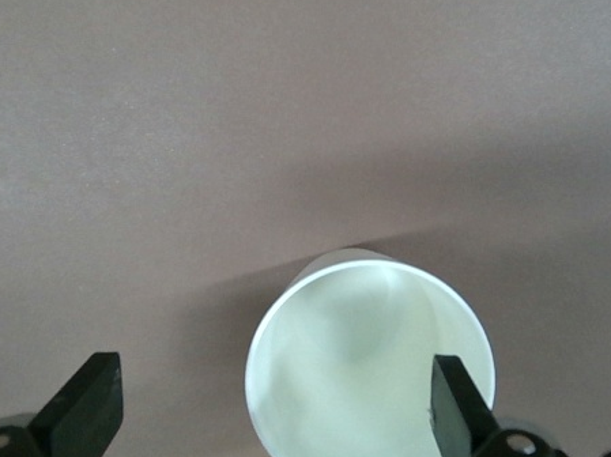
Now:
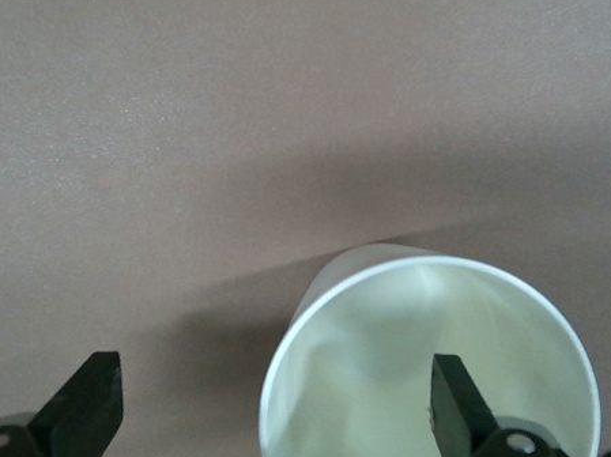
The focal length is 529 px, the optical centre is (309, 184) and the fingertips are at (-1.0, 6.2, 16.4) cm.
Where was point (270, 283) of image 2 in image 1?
[262, 282]
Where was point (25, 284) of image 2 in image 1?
[63, 286]
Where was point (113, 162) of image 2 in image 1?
[132, 186]
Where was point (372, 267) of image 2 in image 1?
[335, 265]
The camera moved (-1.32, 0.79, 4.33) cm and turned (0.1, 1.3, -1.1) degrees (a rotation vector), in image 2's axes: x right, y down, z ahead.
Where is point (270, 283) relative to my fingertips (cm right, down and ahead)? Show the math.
Same point in image 1: (262, 282)
Lens distortion: small
With the camera's turn undone = (262, 282) rotated by (-0.1, -1.3, 1.1) degrees = (248, 282)
Shift in x = 248 - 270 = -22 px
Pixels from centre = 248 - 309 = -61 px
Depth = (focal length * move right - pixels from centre * move ahead) / shift = (529 * (-1.32) - (-61) * 4.33) / (-22) = (-698.28 - (-264.13)) / (-22) = -434.15 / (-22) = 19.7 cm
Right of the camera = (x - centre x) * depth / focal length = (270 - 309) * 19.7 / 529 = -1.5 cm
Down from the camera = (y - centre y) * depth / focal length = (283 - 184) * 19.7 / 529 = 3.7 cm
From the fingertips = (right, down, depth) - fingertips = (-1.5, 3.7, 19.7) - (-1.0, 6.2, 16.4) = (-0.5, -2.5, 3.3) cm
Between the fingers? no
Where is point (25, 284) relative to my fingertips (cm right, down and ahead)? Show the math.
Same point in image 1: (63, 286)
Lens distortion: small, but there's too little parallax to triangulate reliably
Depth: about 19.4 cm
Right of the camera = (x - centre x) * depth / focal length = (25 - 309) * 19.4 / 529 = -10.4 cm
Down from the camera = (y - centre y) * depth / focal length = (284 - 184) * 19.4 / 529 = 3.7 cm
From the fingertips = (right, down, depth) - fingertips = (-10.4, 3.7, 19.4) - (-1.0, 6.2, 16.4) = (-9.4, -2.5, 3.0) cm
Between the fingers? no
